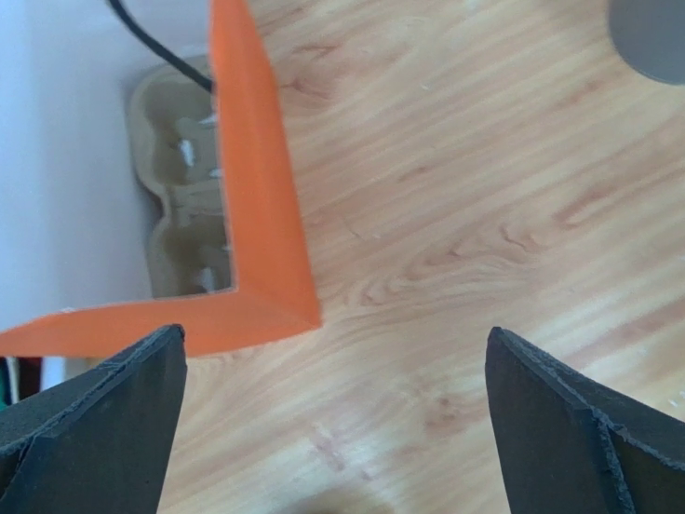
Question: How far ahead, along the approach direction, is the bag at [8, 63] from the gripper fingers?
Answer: about 18.8 cm

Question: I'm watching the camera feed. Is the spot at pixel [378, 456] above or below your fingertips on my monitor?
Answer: below

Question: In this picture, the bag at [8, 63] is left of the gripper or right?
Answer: left

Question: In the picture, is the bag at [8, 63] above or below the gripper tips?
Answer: above

